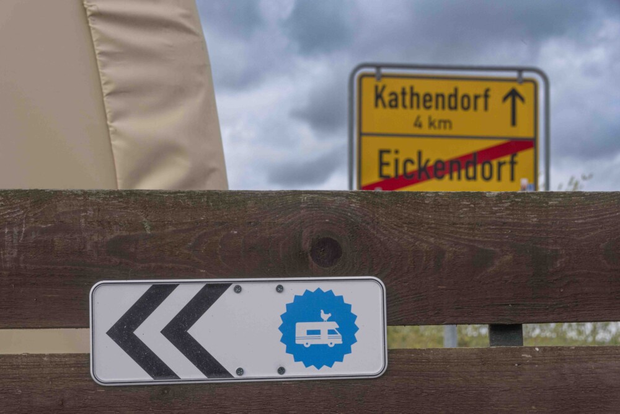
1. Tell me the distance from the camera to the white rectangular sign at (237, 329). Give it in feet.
4
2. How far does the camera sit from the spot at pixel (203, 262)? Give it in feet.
4
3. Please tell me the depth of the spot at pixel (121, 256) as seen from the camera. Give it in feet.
4
